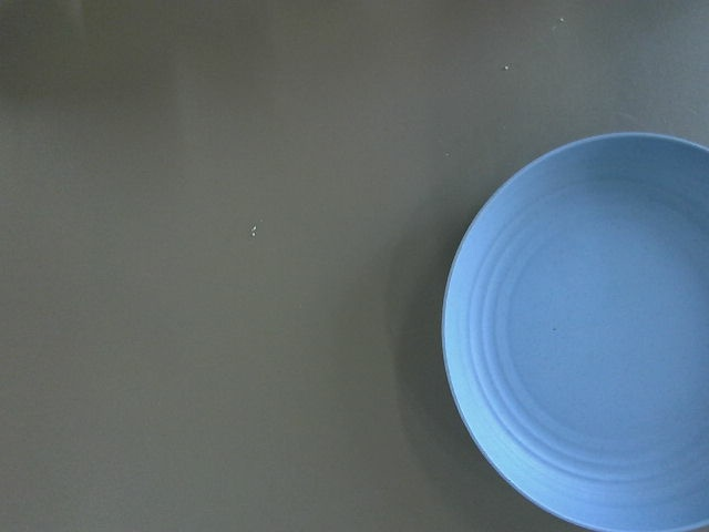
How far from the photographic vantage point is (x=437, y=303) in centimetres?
31.3

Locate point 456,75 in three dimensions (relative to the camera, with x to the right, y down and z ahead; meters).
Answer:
(0.064, -0.122, 0.324)

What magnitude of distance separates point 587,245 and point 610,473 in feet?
0.440

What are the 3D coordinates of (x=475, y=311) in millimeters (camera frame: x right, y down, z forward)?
(71, 25, 302)

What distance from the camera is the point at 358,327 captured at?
0.309 meters

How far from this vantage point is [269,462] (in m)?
0.301

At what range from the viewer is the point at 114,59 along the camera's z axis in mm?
316

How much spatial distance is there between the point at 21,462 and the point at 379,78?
31.1 cm

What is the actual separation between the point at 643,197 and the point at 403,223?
5.78 inches

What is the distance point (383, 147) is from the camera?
31.9 cm

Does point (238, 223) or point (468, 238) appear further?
point (238, 223)

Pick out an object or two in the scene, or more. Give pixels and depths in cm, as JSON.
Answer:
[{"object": "plate", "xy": [587, 334], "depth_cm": 30.9}]

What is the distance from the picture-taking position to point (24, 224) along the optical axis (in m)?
0.306

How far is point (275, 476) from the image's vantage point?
0.300 m

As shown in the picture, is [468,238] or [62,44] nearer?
[468,238]

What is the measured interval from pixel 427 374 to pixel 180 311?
15.2cm

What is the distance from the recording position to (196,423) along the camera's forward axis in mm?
301
